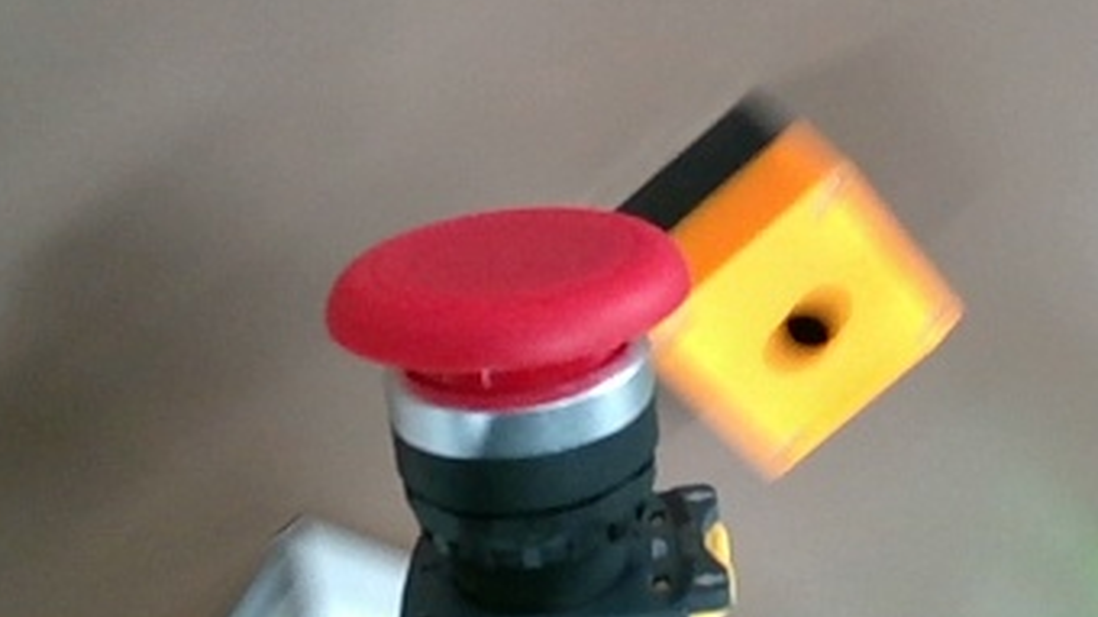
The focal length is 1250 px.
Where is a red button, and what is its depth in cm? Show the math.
Position in the image: (515, 305)
Endpoints: (331, 331), (690, 286)
Size in pixels = sqrt((690 - 331)**2 + (331 - 286)**2) = 362 px
Real size ~ 4.0 cm
Distance = focal length * real size / size in pixels = 1250 * 4.0 / 362 = 13.8 cm
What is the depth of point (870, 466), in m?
0.502
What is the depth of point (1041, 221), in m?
0.468
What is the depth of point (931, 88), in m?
0.424
